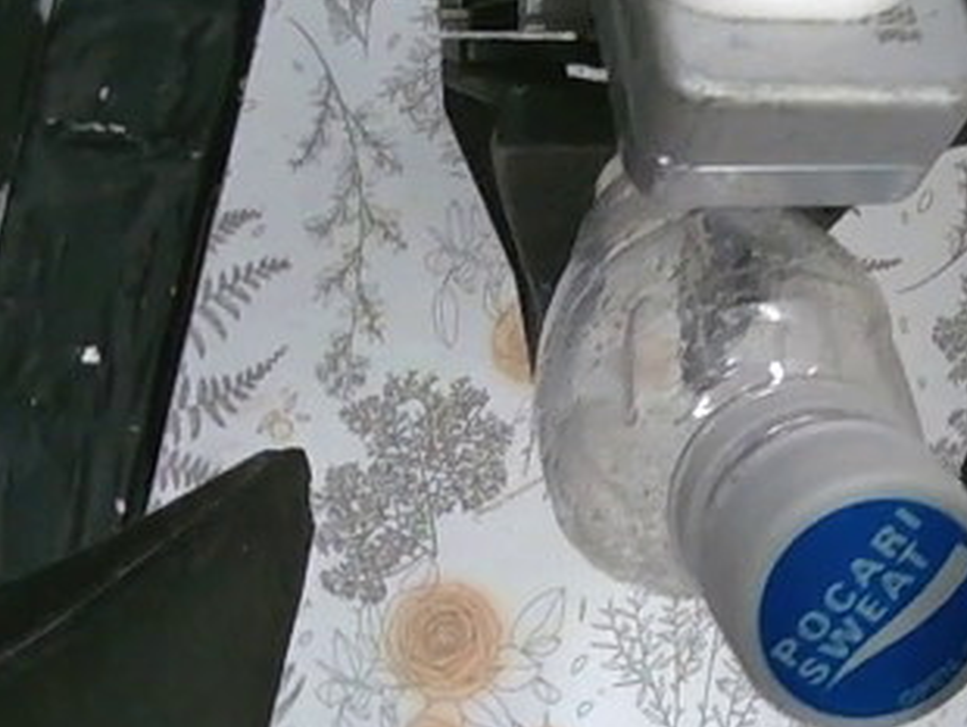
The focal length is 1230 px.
Would a person facing the camera need to reach to their left to get the bottle at (737,457)?

yes

Sharing only one half of the picture, left or right, which half would mostly leave out the cap at (840,556)?

left

